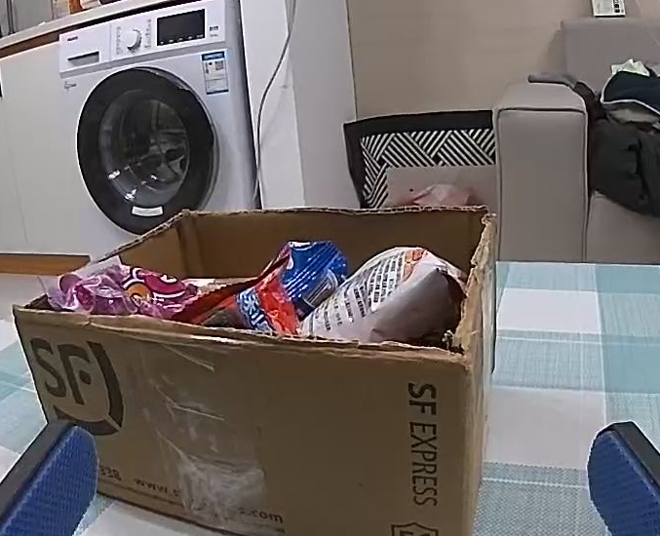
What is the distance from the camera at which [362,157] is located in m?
1.936

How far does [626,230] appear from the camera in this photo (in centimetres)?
109.9

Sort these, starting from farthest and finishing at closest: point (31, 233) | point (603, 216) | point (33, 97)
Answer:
point (31, 233) > point (33, 97) > point (603, 216)

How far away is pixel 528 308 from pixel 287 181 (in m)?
1.215

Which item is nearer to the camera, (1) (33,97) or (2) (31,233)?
(1) (33,97)

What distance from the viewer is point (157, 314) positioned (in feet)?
0.814

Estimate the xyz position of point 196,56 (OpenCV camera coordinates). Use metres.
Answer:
(-0.355, -0.559, 1.488)

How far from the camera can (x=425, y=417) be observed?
18.1 cm

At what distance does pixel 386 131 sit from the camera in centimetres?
193.6

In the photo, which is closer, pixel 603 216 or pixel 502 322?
pixel 502 322

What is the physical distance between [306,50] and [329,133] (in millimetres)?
276

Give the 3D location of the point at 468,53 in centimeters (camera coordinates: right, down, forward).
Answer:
(44.1, -68.7, 179.7)

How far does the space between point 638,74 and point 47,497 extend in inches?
64.31

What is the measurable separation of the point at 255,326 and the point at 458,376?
0.244 feet

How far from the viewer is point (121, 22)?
1.524 m

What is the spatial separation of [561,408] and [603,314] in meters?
0.130

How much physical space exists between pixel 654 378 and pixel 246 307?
0.829 feet

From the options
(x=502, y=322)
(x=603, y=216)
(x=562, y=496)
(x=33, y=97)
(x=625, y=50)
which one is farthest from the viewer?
(x=33, y=97)

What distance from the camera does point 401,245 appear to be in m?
0.324

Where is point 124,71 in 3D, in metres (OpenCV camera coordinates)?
(-0.581, -0.551, 1.556)

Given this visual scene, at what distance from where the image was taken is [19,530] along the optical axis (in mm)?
77

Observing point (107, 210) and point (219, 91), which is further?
point (107, 210)

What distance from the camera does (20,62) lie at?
178.3 centimetres
